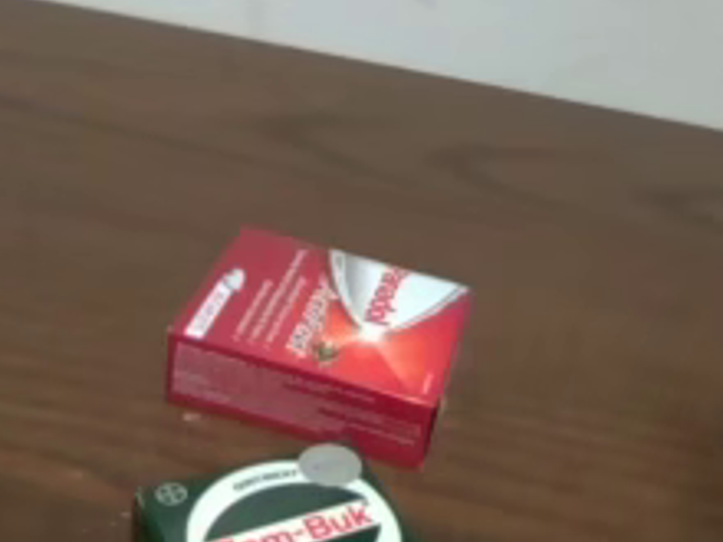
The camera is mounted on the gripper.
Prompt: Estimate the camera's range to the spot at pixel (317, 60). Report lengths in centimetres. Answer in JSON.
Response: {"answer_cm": 60.3}

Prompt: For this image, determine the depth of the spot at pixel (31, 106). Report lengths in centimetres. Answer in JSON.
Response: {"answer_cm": 50.8}

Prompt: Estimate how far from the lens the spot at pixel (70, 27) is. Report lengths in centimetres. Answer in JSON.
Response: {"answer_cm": 58.5}

